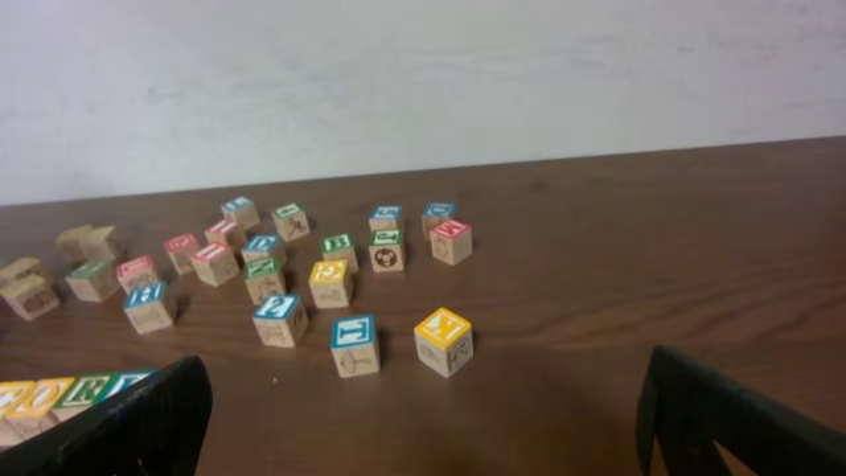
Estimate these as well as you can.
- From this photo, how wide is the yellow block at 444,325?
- ~2.8 centimeters
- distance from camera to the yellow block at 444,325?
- ~30.1 centimeters
